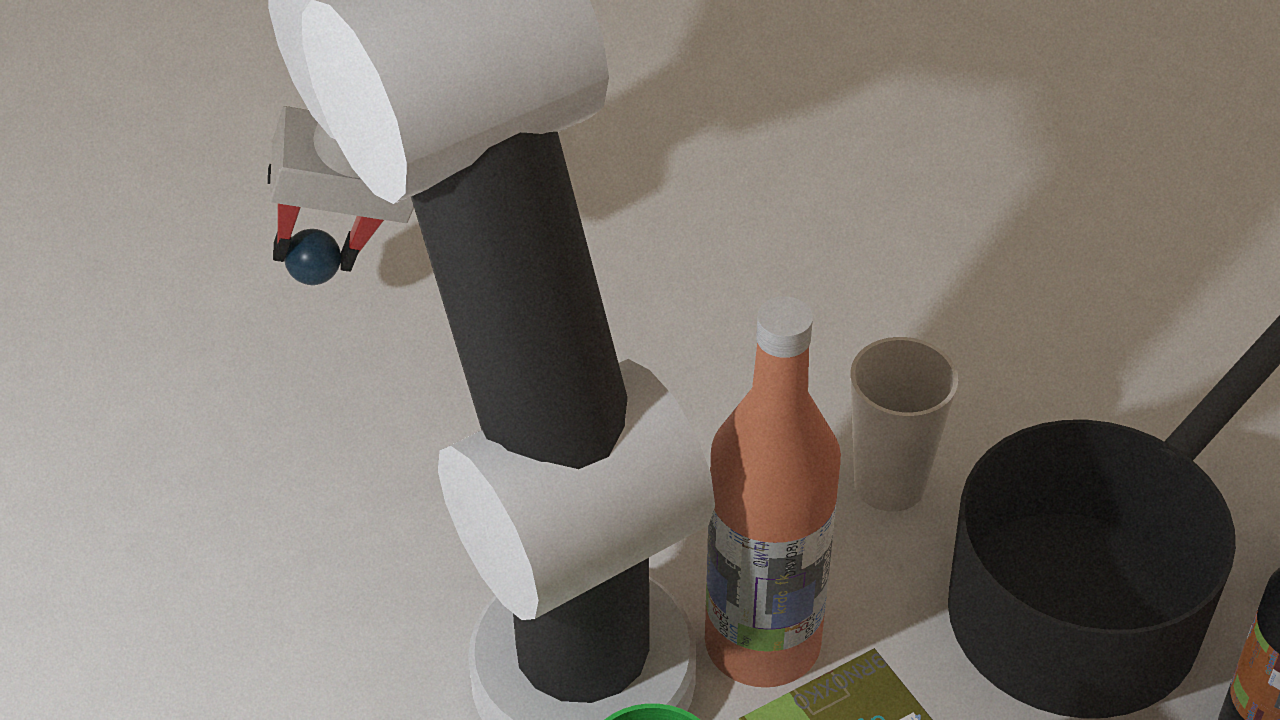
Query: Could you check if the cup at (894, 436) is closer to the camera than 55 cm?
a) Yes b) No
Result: b) No
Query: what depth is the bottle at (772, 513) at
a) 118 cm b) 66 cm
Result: a) 118 cm
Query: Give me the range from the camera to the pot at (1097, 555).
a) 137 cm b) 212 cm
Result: a) 137 cm
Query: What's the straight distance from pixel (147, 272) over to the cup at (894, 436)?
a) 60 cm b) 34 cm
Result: a) 60 cm
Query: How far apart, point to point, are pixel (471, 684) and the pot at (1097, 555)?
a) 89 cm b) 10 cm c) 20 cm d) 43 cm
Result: d) 43 cm
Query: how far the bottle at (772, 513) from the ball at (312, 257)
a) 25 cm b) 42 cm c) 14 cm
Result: b) 42 cm
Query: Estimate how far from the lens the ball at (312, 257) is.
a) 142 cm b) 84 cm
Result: a) 142 cm
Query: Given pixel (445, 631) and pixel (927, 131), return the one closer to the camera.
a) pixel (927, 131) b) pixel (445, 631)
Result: b) pixel (445, 631)
